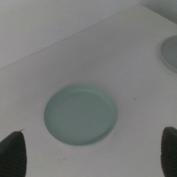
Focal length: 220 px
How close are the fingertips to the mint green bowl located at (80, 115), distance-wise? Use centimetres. The mint green bowl located at (80, 115) sits 45.0 centimetres from the gripper's fingertips.
